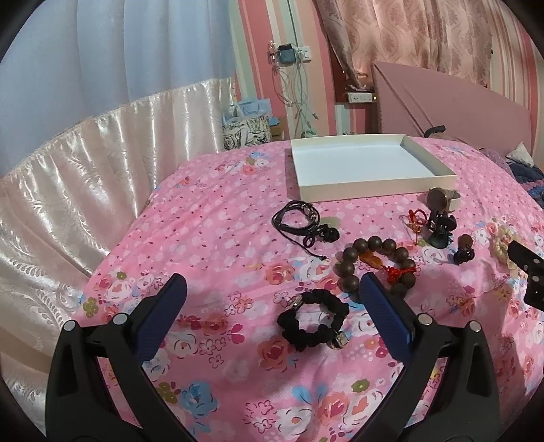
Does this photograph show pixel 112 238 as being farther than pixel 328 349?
Yes

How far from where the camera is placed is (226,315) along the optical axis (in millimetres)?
207

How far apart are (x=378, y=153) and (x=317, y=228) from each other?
0.331 m

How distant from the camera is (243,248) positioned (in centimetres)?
28.7

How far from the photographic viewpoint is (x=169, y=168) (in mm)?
570

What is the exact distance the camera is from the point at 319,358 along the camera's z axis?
0.507 feet

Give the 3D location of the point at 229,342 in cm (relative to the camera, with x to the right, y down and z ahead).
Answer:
(-4.2, 12.7, 18.1)

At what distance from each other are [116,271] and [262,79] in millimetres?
1172

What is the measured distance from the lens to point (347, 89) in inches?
39.51

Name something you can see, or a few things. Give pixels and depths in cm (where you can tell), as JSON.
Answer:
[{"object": "empty white tray", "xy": [374, 194], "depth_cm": 32.9}, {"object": "white-strap watch", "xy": [442, 201], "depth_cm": 26.0}, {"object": "satin bed skirt", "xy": [85, 177]}, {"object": "black cord necklace", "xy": [299, 221]}, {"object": "black scrunchie bracelet", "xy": [313, 320]}, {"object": "brown bead bracelet", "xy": [374, 265]}]

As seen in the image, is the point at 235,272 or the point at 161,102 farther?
the point at 161,102

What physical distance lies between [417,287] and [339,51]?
1183 mm

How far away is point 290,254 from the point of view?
26.5cm

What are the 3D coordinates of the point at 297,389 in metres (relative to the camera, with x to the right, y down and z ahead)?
(0.022, 0.149, 0.134)

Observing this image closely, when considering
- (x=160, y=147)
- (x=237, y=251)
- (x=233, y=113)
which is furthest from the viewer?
(x=233, y=113)

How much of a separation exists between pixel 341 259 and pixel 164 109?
22.15 inches

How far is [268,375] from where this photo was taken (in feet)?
0.490

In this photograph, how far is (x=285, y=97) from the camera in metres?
1.076
